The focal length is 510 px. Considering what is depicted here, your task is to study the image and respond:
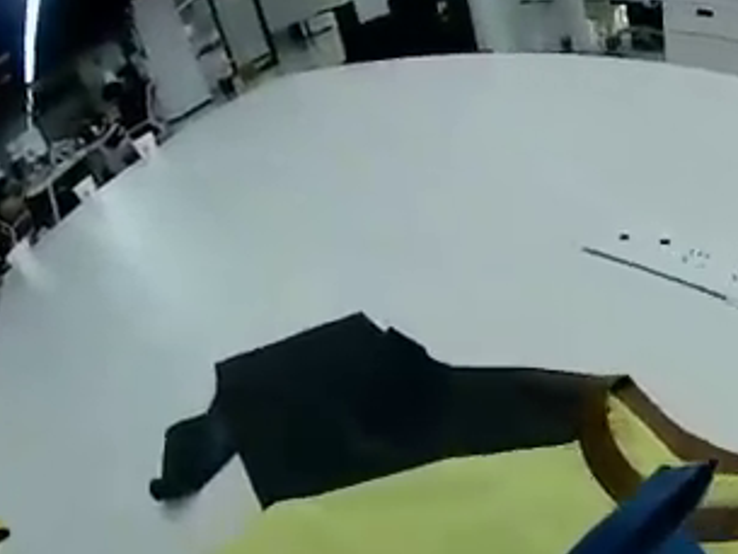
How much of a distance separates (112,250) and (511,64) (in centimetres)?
80.7

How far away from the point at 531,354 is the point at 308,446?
0.154 meters

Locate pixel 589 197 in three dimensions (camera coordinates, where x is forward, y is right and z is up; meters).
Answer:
(0.437, 0.196, 0.080)

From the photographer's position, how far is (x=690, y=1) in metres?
1.581

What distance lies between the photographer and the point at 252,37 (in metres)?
6.338

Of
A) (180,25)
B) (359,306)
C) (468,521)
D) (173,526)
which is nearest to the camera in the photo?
(468,521)

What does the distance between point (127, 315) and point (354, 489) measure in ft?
1.515

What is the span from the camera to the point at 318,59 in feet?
20.908

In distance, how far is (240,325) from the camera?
1.519ft

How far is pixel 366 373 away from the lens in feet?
1.124

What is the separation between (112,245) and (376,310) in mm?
706

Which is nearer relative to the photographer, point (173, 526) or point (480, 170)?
point (173, 526)

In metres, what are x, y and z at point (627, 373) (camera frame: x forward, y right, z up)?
(0.270, 0.152, -0.054)

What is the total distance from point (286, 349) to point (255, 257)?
7.77 inches

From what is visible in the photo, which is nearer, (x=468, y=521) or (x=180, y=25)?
(x=468, y=521)

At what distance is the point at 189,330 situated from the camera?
50.1cm

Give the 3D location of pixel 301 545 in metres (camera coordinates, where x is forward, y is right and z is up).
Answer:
(0.249, -0.043, -0.141)

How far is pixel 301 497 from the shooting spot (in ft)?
0.922

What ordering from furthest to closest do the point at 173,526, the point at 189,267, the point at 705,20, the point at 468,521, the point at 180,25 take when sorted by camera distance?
1. the point at 180,25
2. the point at 705,20
3. the point at 189,267
4. the point at 173,526
5. the point at 468,521

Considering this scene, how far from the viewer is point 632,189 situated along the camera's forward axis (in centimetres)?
42.6

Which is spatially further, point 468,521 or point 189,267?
point 189,267

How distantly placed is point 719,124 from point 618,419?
475 mm

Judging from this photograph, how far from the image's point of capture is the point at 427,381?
0.317 metres
